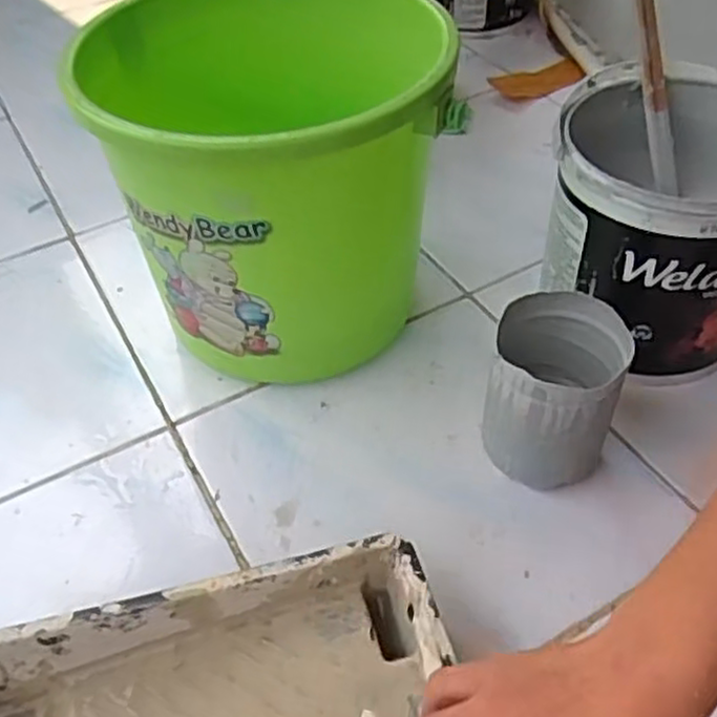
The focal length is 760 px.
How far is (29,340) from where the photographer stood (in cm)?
70.2

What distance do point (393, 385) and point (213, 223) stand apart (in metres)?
0.218

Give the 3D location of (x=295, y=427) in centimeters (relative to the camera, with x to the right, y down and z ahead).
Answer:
(-5.1, 5.6, 61.5)

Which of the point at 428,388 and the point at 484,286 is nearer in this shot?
the point at 428,388

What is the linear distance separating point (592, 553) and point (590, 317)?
0.164m

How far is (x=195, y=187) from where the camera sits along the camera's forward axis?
48.1cm

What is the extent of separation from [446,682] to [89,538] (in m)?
0.305

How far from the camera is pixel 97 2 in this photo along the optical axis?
1.277m

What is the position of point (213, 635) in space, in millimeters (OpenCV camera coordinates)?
(-88, 168, 460)

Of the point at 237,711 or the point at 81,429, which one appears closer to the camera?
the point at 237,711

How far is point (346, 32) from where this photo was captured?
2.022 ft

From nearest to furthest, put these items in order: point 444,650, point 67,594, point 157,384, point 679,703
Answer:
point 679,703 < point 444,650 < point 67,594 < point 157,384

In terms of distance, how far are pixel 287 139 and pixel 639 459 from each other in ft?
1.170

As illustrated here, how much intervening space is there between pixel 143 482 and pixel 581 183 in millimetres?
400

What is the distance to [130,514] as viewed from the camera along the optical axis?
571 millimetres

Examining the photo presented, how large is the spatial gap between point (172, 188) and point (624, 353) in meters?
0.326

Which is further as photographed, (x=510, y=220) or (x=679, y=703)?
(x=510, y=220)

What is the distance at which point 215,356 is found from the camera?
0.633 m

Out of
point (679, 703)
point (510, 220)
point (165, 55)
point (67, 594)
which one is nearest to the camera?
point (679, 703)

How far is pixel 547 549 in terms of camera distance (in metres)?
0.533

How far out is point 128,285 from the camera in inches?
29.32

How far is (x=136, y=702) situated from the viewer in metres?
0.444

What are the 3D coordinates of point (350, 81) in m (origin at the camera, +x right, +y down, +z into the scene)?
(-0.007, -0.233, 0.636)
